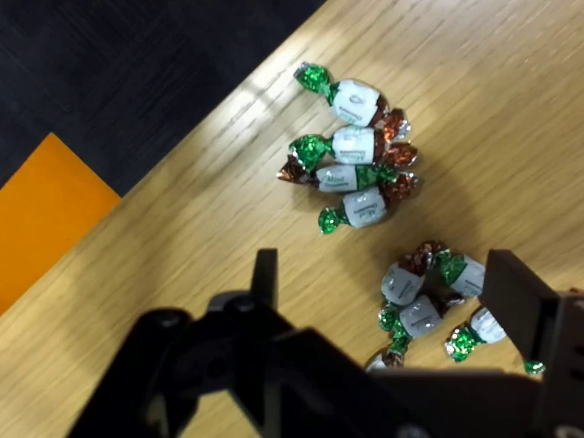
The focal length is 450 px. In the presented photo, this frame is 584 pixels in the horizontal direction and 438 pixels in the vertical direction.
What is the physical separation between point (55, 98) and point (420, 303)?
999 millimetres

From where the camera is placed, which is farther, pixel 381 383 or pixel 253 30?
pixel 253 30

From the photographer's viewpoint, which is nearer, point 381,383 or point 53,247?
point 381,383

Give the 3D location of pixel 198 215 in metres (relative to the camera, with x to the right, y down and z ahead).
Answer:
(-0.056, -0.002, 0.267)

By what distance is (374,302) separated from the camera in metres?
0.276

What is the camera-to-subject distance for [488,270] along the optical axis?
0.520 feet

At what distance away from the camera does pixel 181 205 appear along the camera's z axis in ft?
0.873

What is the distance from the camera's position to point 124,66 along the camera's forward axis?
38.06 inches

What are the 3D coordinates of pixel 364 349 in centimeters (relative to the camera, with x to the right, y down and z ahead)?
(4.7, 8.4, 28.7)

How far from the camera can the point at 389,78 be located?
0.771ft

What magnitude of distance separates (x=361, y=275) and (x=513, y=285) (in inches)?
5.31

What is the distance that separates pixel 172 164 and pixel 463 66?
0.548ft

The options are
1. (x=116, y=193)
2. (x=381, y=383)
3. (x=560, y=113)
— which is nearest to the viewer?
(x=381, y=383)

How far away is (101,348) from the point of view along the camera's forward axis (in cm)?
30.4

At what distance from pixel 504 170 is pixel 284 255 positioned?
0.133 metres

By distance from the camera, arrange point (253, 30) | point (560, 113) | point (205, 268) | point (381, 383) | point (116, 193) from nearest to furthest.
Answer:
point (381, 383), point (560, 113), point (205, 268), point (253, 30), point (116, 193)

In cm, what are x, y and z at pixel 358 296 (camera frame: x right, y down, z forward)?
(4.1, 4.8, 27.6)

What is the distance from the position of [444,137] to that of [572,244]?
9.8 centimetres

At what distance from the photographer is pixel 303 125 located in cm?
24.6

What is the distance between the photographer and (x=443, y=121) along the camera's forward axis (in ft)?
0.785

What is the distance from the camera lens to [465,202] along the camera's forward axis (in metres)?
0.252

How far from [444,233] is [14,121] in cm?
106.7
